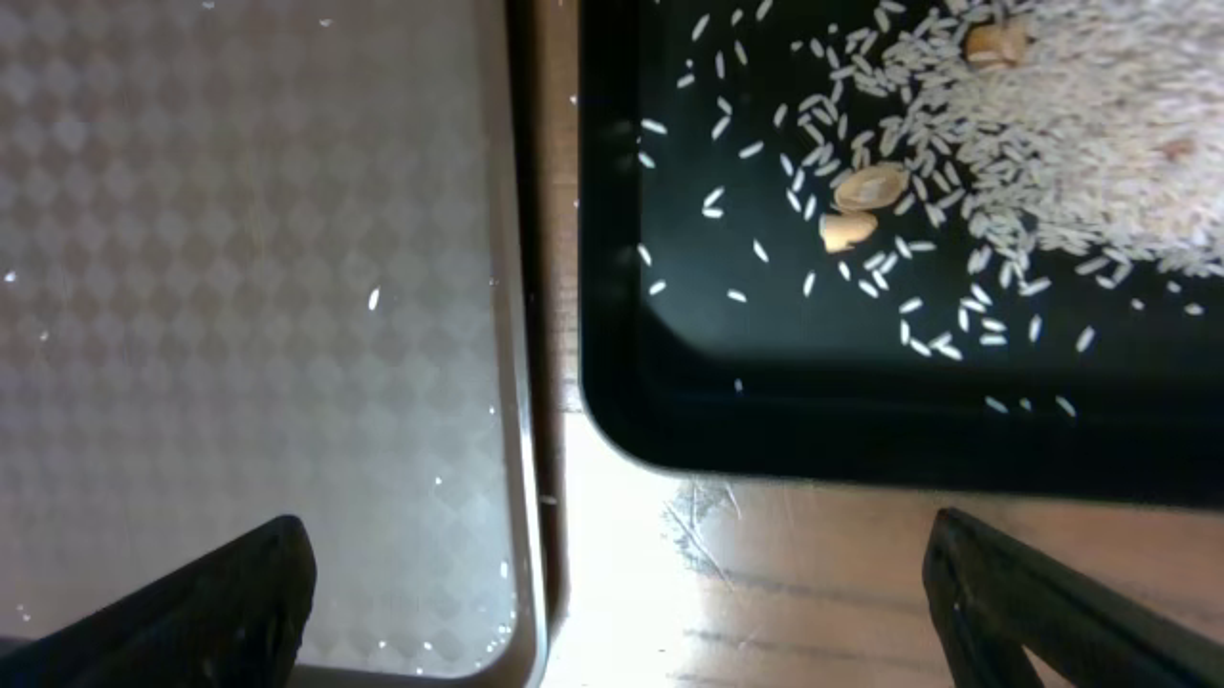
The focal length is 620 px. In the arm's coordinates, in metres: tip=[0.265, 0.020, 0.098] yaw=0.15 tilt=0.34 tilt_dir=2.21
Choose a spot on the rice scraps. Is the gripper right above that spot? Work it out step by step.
Rice scraps: at (1071, 132)
Going straight down, the gripper lands at: (660, 414)
Error right in the image ≈ 0.107 m
Error up in the image ≈ 0.082 m
Image right, in the arm's axes = (cos(yaw), sin(yaw)) = (cos(0.15), sin(0.15)) = (0.989, 0.149)
Image up, in the arm's axes = (-sin(yaw), cos(yaw)) = (-0.149, 0.989)
Move = error right × image right + error up × image up = 0.107 × (0.989, 0.149) + 0.082 × (-0.149, 0.989) = (0.094, 0.097) m
Target = tip + move = (0.265, 0.020) + (0.094, 0.097) = (0.359, 0.117) m
Length of the move = √(0.094² + 0.097²) = 0.135 m
Lined up (within 0.02 m)? 0.135 ≥ 0.02, so no
